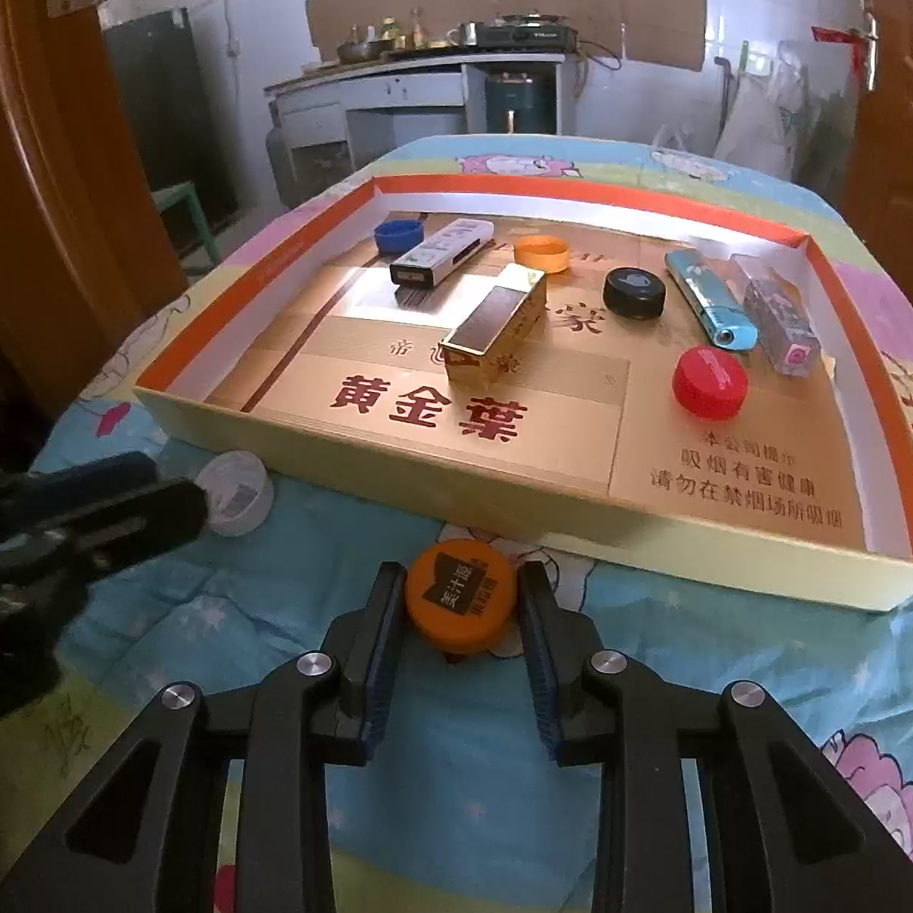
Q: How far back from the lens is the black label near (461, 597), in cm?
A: 11.3 cm.
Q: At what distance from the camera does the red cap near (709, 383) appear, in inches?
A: 5.9 in.
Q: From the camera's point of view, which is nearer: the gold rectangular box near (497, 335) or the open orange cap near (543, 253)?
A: The gold rectangular box.
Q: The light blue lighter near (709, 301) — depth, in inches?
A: 7.2 in.
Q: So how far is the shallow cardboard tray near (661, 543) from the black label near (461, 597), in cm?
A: 5.3 cm.
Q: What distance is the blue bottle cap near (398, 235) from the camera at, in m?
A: 0.245 m.
